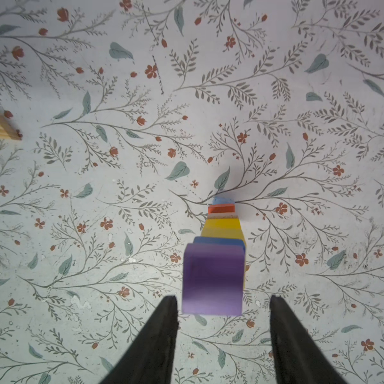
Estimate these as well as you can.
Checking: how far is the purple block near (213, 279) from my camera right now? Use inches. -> ~4.1 inches.
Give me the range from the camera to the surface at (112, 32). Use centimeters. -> ~28.8 centimeters.
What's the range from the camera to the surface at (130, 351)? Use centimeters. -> ~6.9 centimeters.
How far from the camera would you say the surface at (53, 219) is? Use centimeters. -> ~33.1 centimeters.
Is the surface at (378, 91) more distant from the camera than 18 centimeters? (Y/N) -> Y.
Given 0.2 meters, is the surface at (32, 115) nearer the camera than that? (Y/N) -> N.
